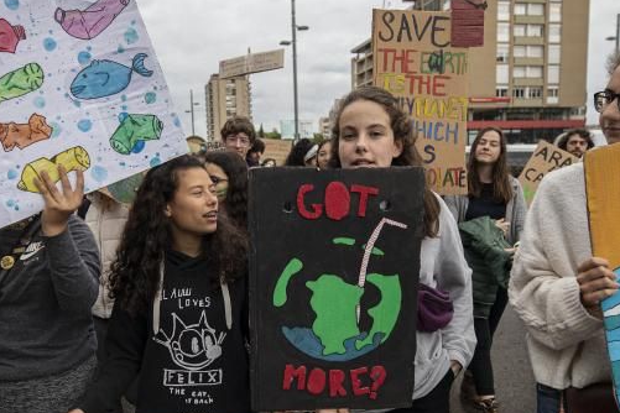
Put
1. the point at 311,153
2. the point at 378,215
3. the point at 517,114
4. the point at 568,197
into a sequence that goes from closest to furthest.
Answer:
1. the point at 378,215
2. the point at 568,197
3. the point at 311,153
4. the point at 517,114

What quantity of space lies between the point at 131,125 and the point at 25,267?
66 cm

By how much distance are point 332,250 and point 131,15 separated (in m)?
0.99

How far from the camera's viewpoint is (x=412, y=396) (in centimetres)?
159

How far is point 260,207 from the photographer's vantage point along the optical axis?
4.76ft

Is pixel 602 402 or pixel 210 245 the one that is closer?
pixel 602 402

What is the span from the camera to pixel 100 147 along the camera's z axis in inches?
68.5

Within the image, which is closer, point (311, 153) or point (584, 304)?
point (584, 304)

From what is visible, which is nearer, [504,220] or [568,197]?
[568,197]

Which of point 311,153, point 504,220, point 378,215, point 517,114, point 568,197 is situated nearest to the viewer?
point 378,215

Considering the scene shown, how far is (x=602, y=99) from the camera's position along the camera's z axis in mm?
1905

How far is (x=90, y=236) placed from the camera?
2062 millimetres

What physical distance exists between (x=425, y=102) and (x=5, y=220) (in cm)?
323

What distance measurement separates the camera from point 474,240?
3631mm

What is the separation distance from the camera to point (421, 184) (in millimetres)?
1493

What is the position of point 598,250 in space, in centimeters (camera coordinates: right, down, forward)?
(76, 12, 155)

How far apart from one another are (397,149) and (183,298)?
0.93 meters

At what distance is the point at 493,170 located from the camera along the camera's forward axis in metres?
4.11

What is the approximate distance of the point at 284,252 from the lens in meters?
1.48

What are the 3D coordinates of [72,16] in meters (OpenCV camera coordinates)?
(-0.74, -0.58, 1.74)

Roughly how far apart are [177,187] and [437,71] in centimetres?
285

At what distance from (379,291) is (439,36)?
3212mm

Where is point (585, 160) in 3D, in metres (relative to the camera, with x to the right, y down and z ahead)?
(0.72, -0.12, 1.56)
